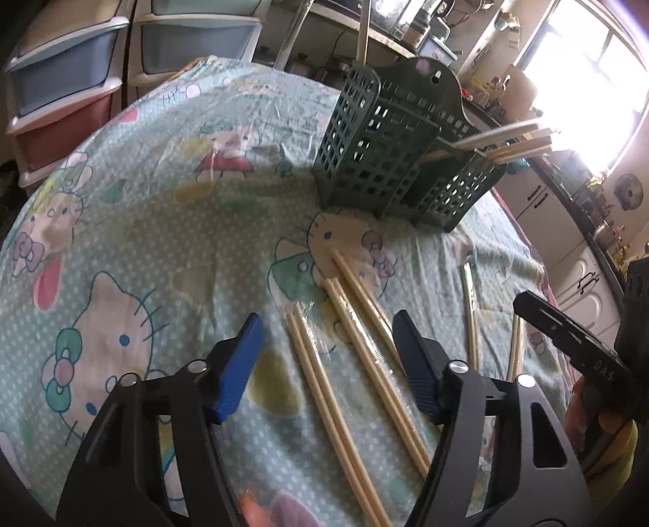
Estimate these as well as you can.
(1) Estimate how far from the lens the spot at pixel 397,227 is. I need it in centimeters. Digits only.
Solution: 23.6
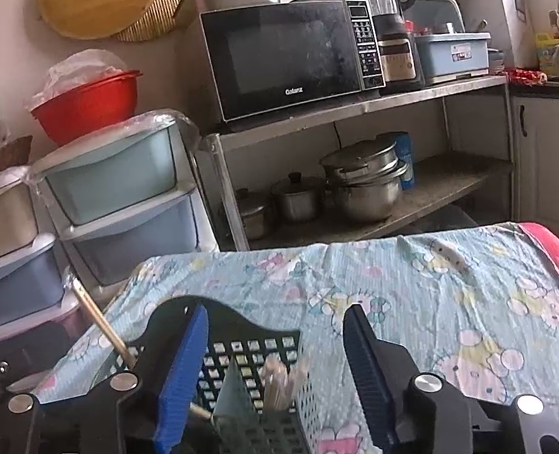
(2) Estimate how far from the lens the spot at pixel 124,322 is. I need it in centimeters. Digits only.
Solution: 53.3
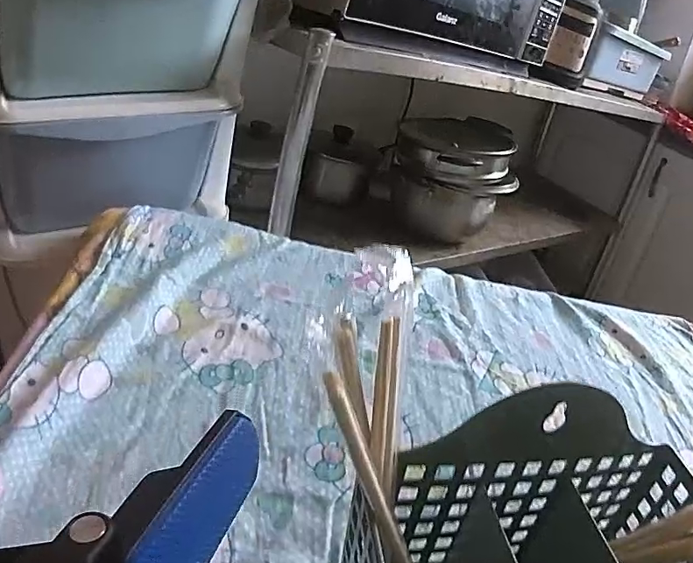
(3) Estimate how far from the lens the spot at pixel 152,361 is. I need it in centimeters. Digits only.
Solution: 40.1
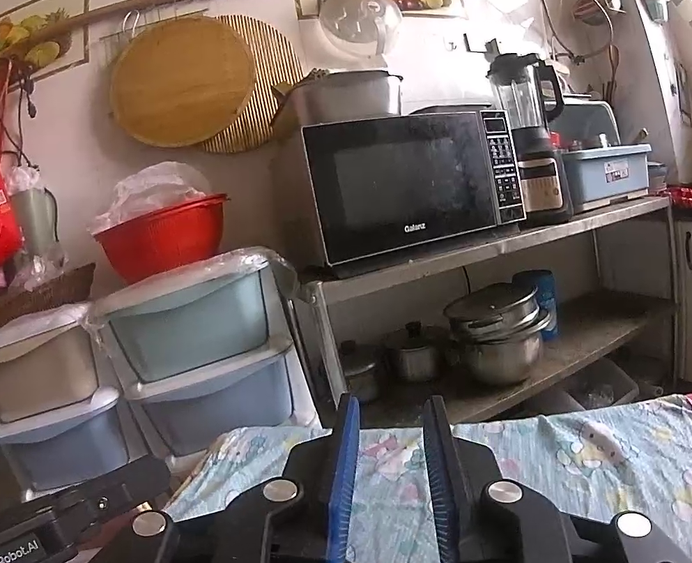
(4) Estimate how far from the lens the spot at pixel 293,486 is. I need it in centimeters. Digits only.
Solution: 7.7
